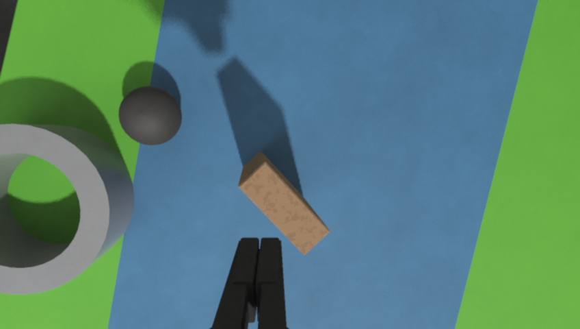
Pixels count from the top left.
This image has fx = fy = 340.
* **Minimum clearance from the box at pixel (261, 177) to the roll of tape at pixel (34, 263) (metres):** 0.089
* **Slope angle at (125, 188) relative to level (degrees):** 90
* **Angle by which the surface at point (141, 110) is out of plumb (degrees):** 82
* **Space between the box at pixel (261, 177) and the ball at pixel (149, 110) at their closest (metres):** 0.056
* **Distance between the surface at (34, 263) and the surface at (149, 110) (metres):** 0.130
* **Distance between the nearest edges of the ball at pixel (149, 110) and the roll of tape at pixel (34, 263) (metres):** 0.022
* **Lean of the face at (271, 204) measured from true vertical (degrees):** 90
